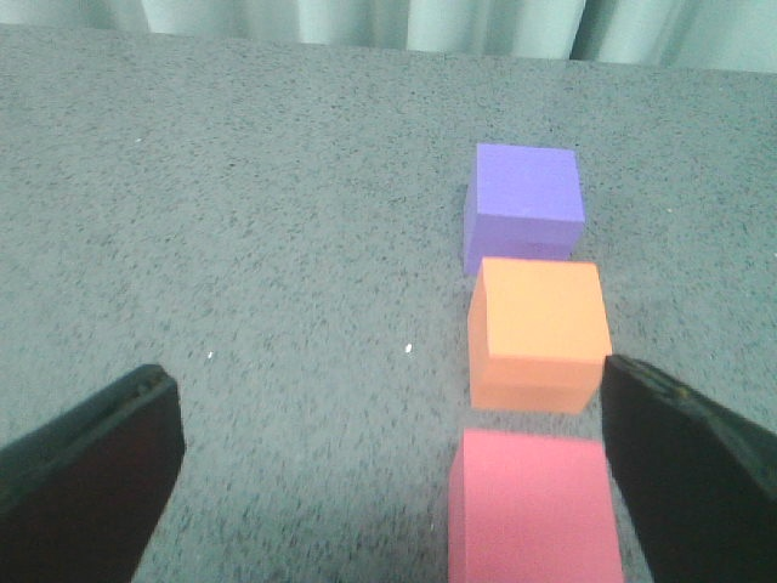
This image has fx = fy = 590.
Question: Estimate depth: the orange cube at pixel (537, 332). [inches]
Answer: 11.1 in

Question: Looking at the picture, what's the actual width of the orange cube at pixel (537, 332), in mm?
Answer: 78 mm

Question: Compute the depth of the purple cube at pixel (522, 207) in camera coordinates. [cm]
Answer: 33.7 cm

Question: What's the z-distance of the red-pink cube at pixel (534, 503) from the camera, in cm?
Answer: 23.6 cm

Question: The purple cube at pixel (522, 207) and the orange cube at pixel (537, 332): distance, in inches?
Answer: 3.3 in

